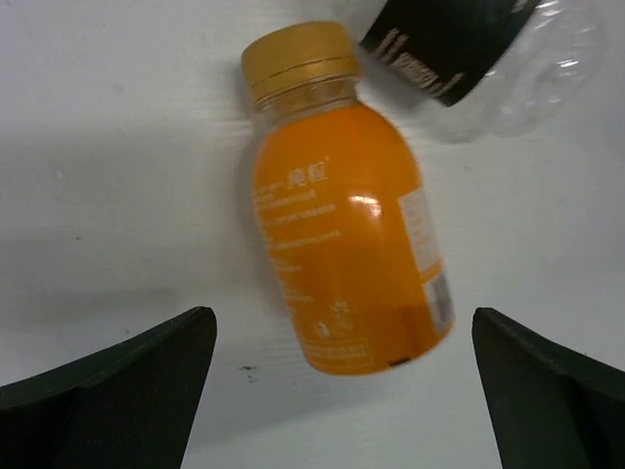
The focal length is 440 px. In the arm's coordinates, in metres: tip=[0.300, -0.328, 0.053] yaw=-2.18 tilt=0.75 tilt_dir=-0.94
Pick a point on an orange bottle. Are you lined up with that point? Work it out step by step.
Orange bottle: at (345, 252)
Spot straight below the gripper: (342, 316)
Gap right in the image: about 0.001 m
Gap up in the image: about 0.023 m
Image right, in the arm's axes = (cos(yaw), sin(yaw)) = (cos(-2.18), sin(-2.18)) = (-0.572, -0.820)
Image up, in the arm's axes = (-sin(yaw), cos(yaw)) = (0.820, -0.572)
Move = gap right * image right + gap up * image up = 0.001 * (-0.572, -0.820) + 0.023 * (0.820, -0.572) = (0.018, -0.014) m
Target = tip + move = (0.300, -0.328) + (0.018, -0.014) = (0.318, -0.342) m
Length of the move = sqrt(0.018^2 + (-0.014)^2) = 0.023 m
Lined up (within 0.02 m)? 0.023 >= 0.02, so no
